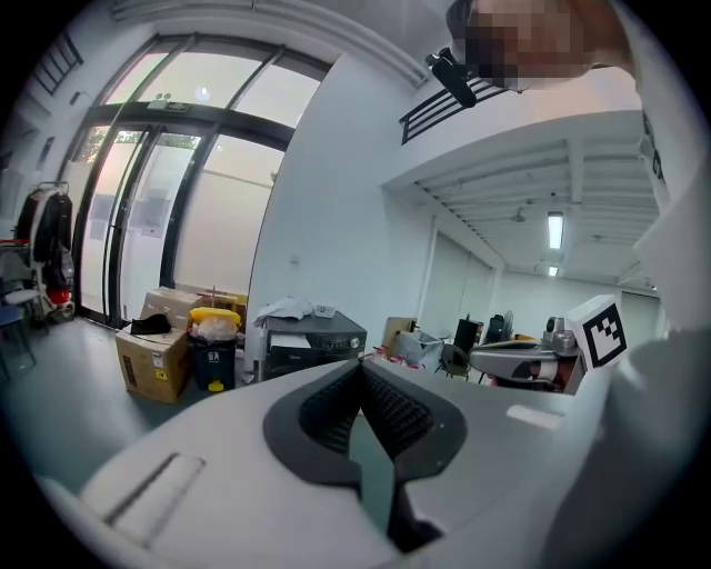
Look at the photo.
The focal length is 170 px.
The extra depth of the yellow bag @ column 210, row 315 over the washing machine @ column 311, row 338 is 0.17 metres.
Pixel column 230, row 296 appears at a camera distance of 1.55 metres.
The camera sees pixel column 261, row 295 at a depth of 1.43 metres.
Checking pixel column 478, row 301 against pixel column 387, row 330, the farther from the camera turns out to be pixel column 478, row 301.
Along the camera's viewing axis, pixel column 342, row 221 is 1.72 metres out.
From where the picture was taken, pixel column 508, row 335 is about 1.85 metres away.
From the viewpoint of this photo, pixel column 386, row 336 is 2.21 metres away.
Measured point to point, the washing machine @ column 311, row 338 and the yellow bag @ column 210, row 315 are 0.86 metres apart.
